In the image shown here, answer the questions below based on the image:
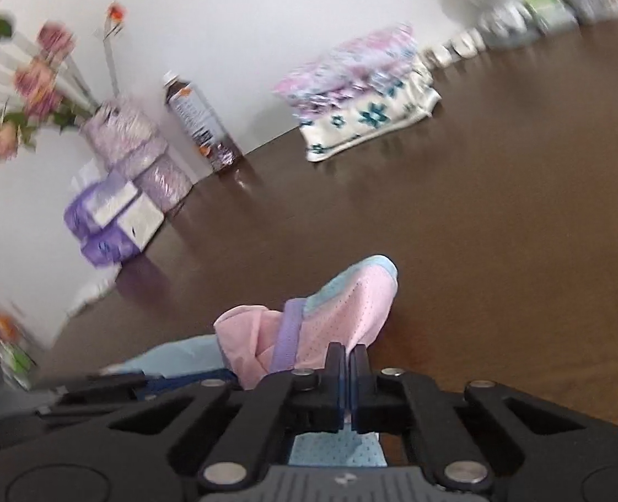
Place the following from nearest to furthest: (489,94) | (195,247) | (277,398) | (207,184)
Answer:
(277,398), (489,94), (195,247), (207,184)

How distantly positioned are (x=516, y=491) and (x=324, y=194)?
38.2cm

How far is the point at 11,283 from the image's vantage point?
1.36 m

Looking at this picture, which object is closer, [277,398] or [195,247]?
[277,398]

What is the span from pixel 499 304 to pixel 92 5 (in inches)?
33.20

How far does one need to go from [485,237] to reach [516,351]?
89mm

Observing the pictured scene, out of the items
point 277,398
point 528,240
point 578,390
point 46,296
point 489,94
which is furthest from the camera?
point 46,296

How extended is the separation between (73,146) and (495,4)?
3.041 feet

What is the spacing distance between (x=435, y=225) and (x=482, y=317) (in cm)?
9.6

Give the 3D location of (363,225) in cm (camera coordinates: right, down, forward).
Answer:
(4.4, -2.1, 33.2)

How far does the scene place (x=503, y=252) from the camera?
0.22 m

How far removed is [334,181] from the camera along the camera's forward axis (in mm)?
429

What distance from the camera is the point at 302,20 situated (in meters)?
0.59

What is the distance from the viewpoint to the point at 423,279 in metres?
0.24

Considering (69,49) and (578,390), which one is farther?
(69,49)

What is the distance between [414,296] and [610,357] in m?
0.12

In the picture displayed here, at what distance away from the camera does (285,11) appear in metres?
0.59

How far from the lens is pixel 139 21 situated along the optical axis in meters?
0.63

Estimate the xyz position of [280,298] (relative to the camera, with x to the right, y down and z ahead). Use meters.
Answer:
(-0.022, 0.037, 0.319)

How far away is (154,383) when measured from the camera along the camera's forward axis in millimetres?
219

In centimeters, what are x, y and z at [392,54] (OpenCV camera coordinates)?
(8.6, -21.2, 40.1)

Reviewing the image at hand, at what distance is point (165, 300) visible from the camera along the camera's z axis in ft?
1.48

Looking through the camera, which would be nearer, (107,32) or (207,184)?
(107,32)
